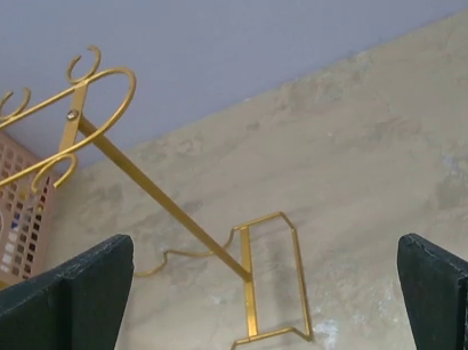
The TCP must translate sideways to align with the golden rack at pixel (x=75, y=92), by 6 in left.
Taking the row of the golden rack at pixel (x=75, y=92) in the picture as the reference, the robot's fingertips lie below it.
